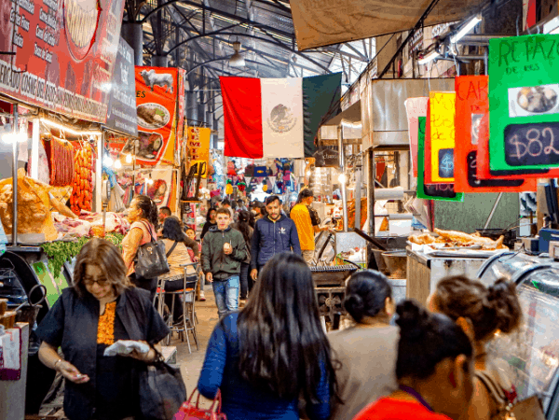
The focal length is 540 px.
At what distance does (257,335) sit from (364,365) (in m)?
0.51

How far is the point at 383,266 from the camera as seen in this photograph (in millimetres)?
7180

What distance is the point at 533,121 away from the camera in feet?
11.9

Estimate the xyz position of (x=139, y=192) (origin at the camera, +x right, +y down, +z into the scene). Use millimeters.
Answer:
(-2931, -360, 11242)

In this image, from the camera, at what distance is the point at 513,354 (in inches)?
91.0

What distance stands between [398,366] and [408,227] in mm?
7222

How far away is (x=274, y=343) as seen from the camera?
2229mm

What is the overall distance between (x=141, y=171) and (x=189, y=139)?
3.80m

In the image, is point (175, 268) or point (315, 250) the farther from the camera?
point (315, 250)

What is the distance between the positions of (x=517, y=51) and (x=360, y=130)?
22.9 ft

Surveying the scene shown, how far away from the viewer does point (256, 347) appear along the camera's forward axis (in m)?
2.23

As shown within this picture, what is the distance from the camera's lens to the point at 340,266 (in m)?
6.23

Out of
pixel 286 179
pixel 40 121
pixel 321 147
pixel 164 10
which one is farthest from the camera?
pixel 286 179

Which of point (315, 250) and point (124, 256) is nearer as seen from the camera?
point (124, 256)

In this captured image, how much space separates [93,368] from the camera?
9.32ft

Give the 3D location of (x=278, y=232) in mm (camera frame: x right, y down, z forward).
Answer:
(-19, 303, 7141)

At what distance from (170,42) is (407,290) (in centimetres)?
2214

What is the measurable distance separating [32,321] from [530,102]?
12.9 ft

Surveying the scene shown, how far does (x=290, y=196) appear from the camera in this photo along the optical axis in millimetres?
31672

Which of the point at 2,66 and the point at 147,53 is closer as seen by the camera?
the point at 2,66

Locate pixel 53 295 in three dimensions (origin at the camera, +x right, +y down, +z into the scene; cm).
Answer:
(-204, 77, 486)

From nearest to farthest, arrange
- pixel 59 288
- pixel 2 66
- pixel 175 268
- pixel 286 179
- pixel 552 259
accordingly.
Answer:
pixel 552 259 < pixel 2 66 < pixel 59 288 < pixel 175 268 < pixel 286 179

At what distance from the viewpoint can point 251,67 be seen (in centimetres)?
2812
